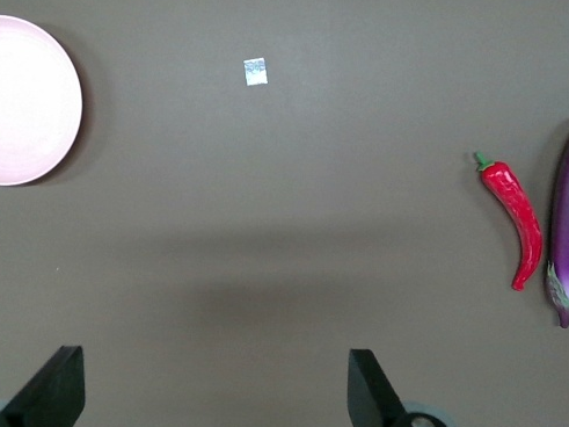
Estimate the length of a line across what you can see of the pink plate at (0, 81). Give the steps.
Real size ≈ 19.7 cm
Endpoints: (0, 15), (0, 185)
Size in pixels = 185 - 15 = 170 px
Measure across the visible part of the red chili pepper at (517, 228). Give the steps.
Real size ≈ 14.3 cm
Endpoints: (498, 162), (531, 274)
Size in pixels = √((531 - 498)² + (274 - 162)²) = 117 px
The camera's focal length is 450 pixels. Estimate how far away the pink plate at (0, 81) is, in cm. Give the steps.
Depth = focal length × real size / size in pixels = 450 × 19.7 / 170 = 52.1 cm
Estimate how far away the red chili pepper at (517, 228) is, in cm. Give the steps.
Depth = focal length × real size / size in pixels = 450 × 14.3 / 117 = 55.0 cm
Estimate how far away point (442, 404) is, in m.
0.567
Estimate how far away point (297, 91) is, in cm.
53.1
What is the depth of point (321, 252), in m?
0.552
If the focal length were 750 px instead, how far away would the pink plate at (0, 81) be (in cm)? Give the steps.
Depth = focal length × real size / size in pixels = 750 × 19.7 / 170 = 86.9 cm
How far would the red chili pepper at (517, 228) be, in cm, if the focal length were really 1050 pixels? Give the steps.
Depth = focal length × real size / size in pixels = 1050 × 14.3 / 117 = 128.3 cm
